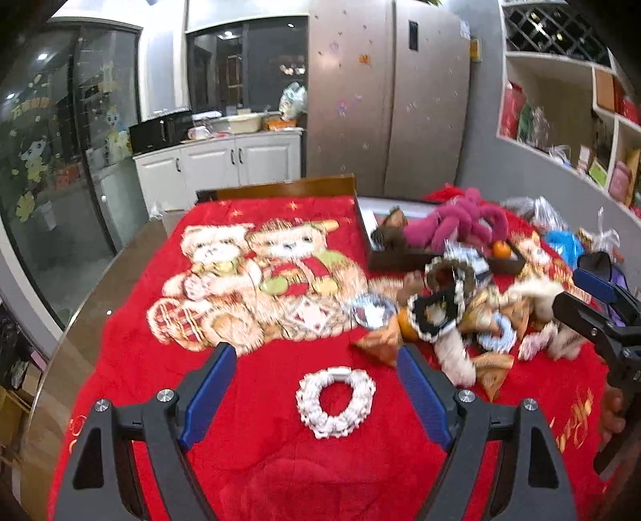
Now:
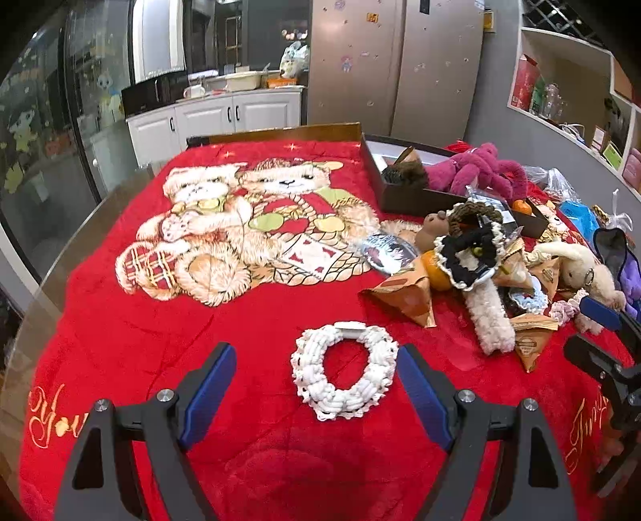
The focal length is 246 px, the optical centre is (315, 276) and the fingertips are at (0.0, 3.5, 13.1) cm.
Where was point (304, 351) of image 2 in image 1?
[305, 390]
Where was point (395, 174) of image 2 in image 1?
[381, 238]
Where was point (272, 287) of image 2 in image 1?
[281, 342]
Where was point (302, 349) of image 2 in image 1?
[303, 388]
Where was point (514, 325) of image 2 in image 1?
[476, 364]
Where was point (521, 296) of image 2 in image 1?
[488, 337]
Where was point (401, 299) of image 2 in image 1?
[378, 351]
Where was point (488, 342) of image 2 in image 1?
[451, 379]
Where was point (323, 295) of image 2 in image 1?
[320, 348]
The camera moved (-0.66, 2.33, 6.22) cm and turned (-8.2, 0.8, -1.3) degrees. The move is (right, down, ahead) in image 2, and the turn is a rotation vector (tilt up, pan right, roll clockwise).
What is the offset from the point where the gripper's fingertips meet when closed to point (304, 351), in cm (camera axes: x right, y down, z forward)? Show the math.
In image 1: (305, 390)
Lens distortion: small
Corrected for the turn = (305, 390) rotated by (8.2, -0.8, 1.3) degrees = (300, 349)
Parallax in x = 300 − 304 = -4 px, too small to triangulate
Depth ≈ 14.4 cm
Right of the camera ≈ -0.6 cm
Down from the camera ≈ 4.6 cm
From the fingertips = (right, down, depth) − fingertips = (-0.6, 4.6, 14.4) − (0.0, 3.5, 13.1) = (-0.6, 1.1, 1.3) cm
Between the fingers? maybe
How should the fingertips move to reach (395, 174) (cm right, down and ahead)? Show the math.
In image 1: (381, 238)
Lens distortion: too large to triangulate
Depth ≈ 27.9 cm
Right of the camera ≈ 10.1 cm
Down from the camera ≈ -12.8 cm
From the fingertips = (right, down, depth) − fingertips = (10.1, -12.8, 27.9) − (0.0, 3.5, 13.1) = (10.1, -16.3, 14.8) cm
Between the fingers? no
